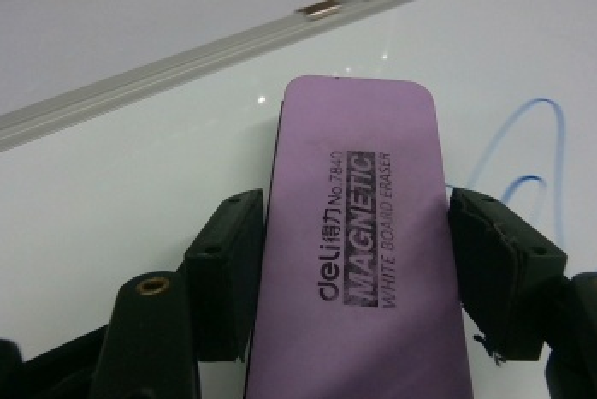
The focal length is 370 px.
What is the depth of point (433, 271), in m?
0.086
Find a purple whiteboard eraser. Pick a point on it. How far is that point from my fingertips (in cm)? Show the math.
Where the fingertips would meet: pixel (353, 230), depth ≈ 11.4 cm
Purple whiteboard eraser: pixel (358, 348), depth ≈ 7.8 cm
Forward = object depth - fingertip depth = 7.8 - 11.4 = -3.6 cm
Right of the fingertips ≈ -0.2 cm
Down from the fingertips ≈ 2.2 cm
Distance = sqrt(forward^2 + right^2 + down^2) = sqrt((-3.6)^2 + (-0.2)^2 + 2.2^2) = 4.2 cm
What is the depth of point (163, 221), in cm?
13.0
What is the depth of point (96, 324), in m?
0.113
